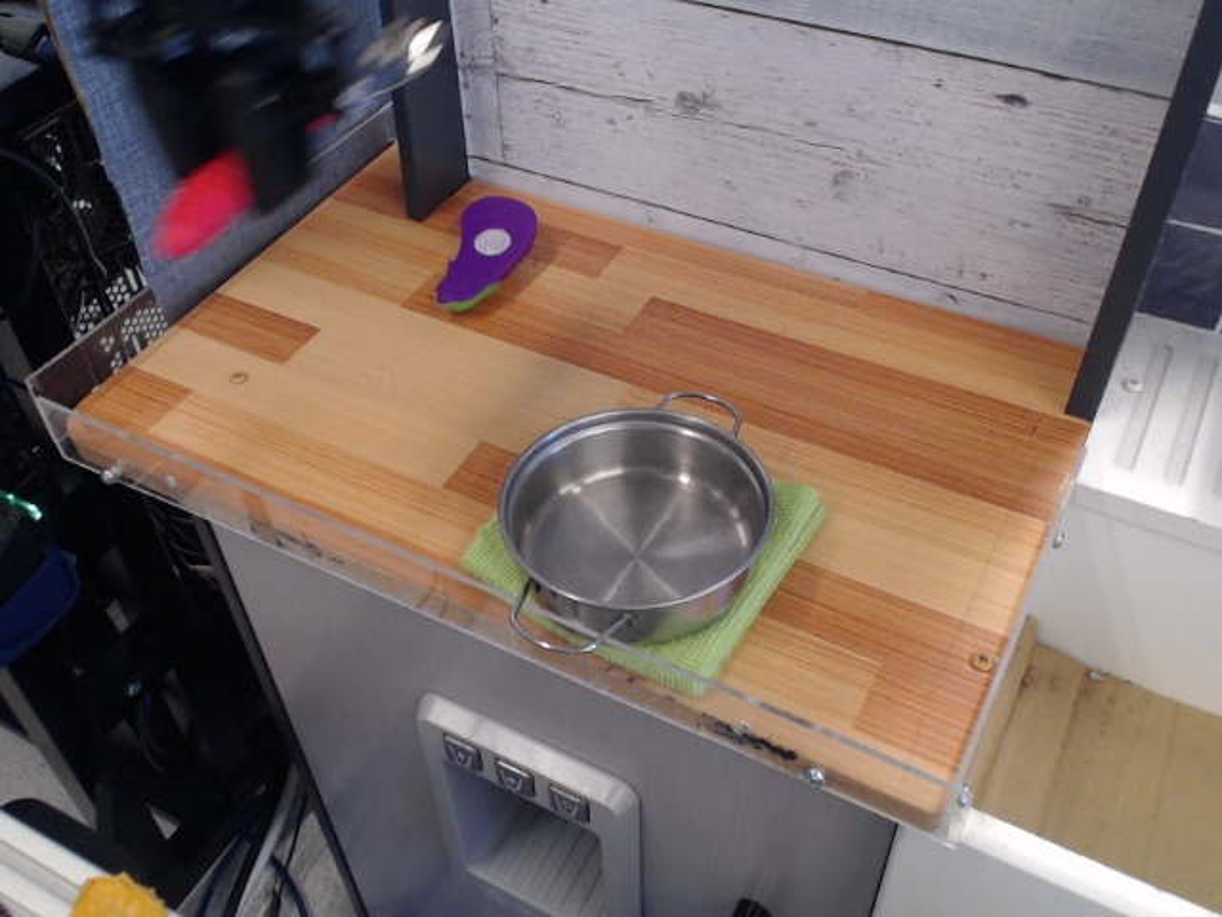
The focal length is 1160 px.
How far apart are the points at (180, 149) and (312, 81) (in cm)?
6.0
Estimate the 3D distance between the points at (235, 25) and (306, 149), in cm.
5.4
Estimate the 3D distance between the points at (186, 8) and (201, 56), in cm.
2.3
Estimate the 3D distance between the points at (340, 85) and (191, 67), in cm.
5.4
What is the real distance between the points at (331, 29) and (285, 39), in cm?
1.3
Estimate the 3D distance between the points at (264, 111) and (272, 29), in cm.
2.6
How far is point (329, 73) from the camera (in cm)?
33.7
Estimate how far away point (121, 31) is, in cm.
36.6
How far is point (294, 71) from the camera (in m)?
0.35
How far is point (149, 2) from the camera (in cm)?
33.8
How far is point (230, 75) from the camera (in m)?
0.34
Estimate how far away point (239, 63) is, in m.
0.35
